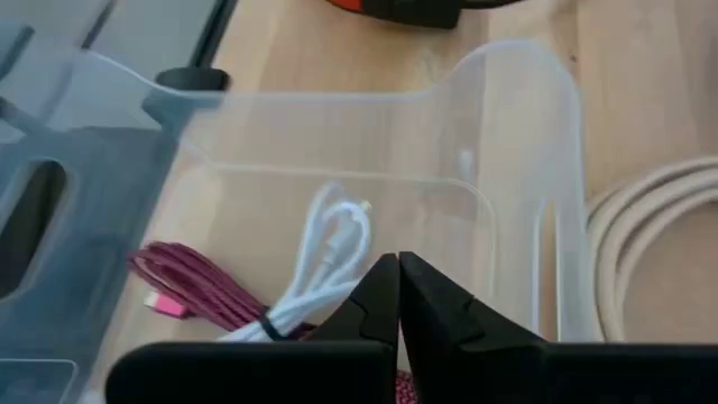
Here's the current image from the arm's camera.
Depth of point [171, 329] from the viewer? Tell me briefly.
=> The camera is separated from point [171, 329] by 18.2 cm.
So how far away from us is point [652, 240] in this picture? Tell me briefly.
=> Point [652, 240] appears at a camera distance of 14.7 cm.
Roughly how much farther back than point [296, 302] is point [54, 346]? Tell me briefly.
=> Measured from the camera, point [54, 346] sits behind point [296, 302] by 2.7 cm.
